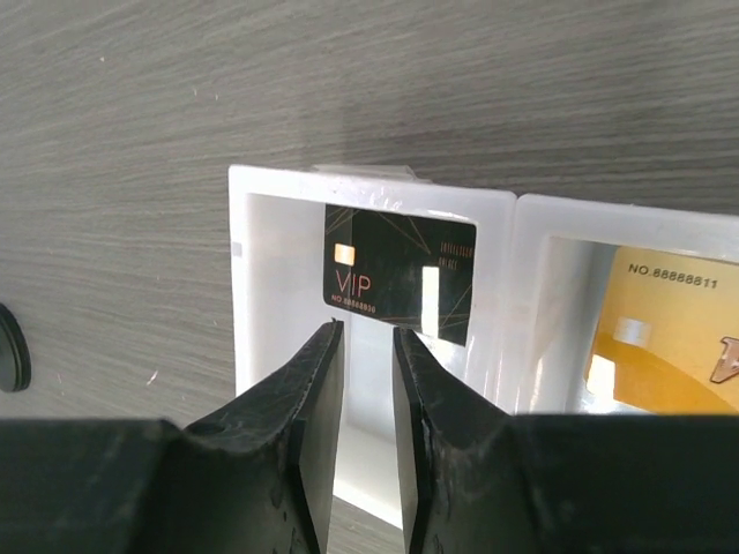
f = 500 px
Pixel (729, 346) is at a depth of 5.9 inches.
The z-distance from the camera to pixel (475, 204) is 5.9 inches.
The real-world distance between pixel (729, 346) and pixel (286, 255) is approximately 6.7 inches.
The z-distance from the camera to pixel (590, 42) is 7.6 inches.
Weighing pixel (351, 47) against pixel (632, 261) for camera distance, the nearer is pixel (632, 261).
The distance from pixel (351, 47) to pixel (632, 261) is 6.8 inches.
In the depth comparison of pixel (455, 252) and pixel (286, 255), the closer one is pixel (455, 252).
